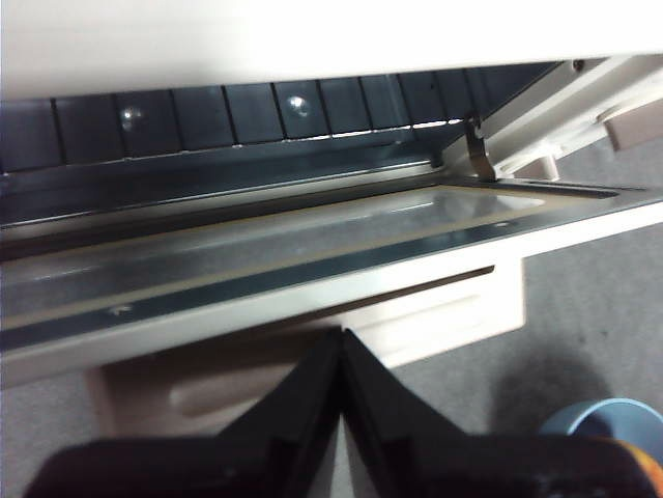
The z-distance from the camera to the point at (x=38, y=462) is 24.7 cm.
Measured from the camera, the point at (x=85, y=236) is 21.8 cm away.
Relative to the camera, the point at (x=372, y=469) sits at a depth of 8.1 cm.
